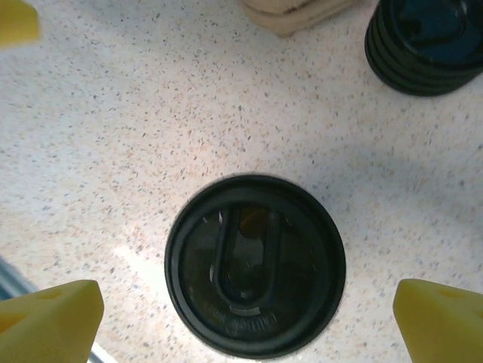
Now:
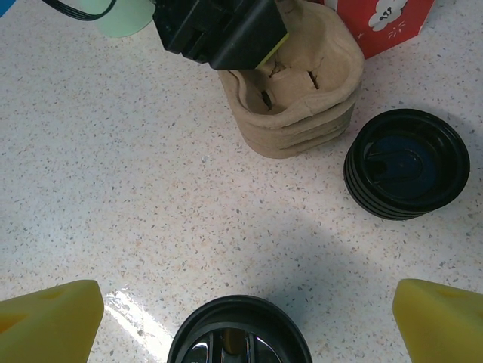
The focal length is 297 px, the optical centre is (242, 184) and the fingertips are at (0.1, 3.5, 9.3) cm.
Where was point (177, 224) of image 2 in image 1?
[171, 129]
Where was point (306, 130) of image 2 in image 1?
out of view
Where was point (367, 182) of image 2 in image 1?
[401, 44]
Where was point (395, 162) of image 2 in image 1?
[433, 19]
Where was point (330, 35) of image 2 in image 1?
out of view
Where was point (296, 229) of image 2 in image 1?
[309, 122]
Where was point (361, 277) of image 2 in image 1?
[385, 169]
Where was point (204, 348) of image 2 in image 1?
[216, 221]
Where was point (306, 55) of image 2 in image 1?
out of view
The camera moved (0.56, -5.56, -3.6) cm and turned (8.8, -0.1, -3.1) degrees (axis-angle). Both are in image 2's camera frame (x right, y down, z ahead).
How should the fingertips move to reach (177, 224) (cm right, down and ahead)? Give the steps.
In image 1: (171, 129)
Lens distortion: small
Without the rotation = (171, 129) rotated by (-8.8, 0.1, 3.1) degrees = (175, 172)
Parallax in y = 172 - 224 = -52 px
Pixels from centre = 172 - 184 = -12 px
Depth = (focal length × move down - pixels from centre × move ahead) / parallax = (297 × (-5.56) - (-12) × (-3.6)) / (-52) = (-1651.32 - 43.2) / (-52) = -1694.52 / (-52) = 32.6 cm
Right of the camera = (x - centre x) × depth / focal length = (177 - 242) × 32.6 / 297 = -7.1 cm
Down from the camera = (y - centre y) × depth / focal length = (224 - 184) × 32.6 / 297 = 4.4 cm
Offset = (right, down, depth) - fingertips = (-7.1, 4.4, 32.6) - (0.1, 3.5, 9.3) = (-7.2, 0.9, 23.3) cm
Between the fingers? no
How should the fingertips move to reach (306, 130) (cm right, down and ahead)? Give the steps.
In image 1: out of view, so can't triangulate
Depth by eye ≈ 22.9 cm
Right of the camera = (x - centre x) × depth / focal length = (306 - 242) × 22.9 / 297 = 4.9 cm
Down from the camera = (y - centre y) × depth / focal length = (130 - 184) × 22.9 / 297 = -4.2 cm
Offset = (right, down, depth) - fingertips = (4.9, -4.2, 22.9) - (0.1, 3.5, 9.3) = (4.8, -7.7, 13.6) cm
Between the fingers? no
